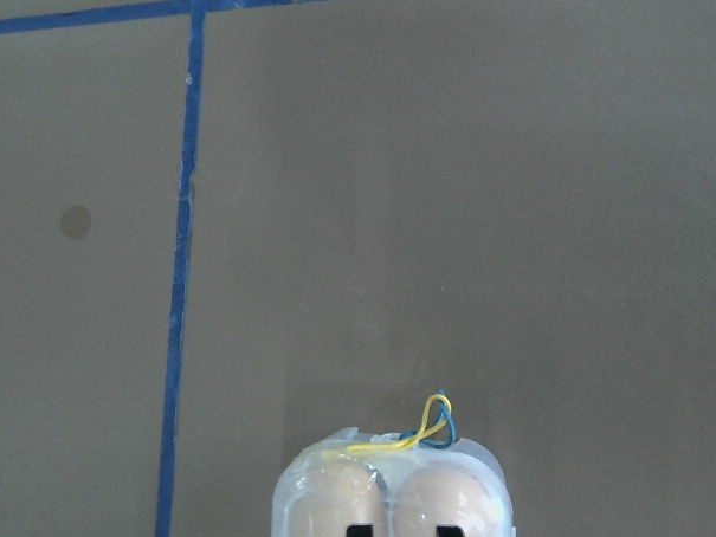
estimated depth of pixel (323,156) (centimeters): 30.0
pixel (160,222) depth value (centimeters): 32.5
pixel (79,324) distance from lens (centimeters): 33.8
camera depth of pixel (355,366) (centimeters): 29.1
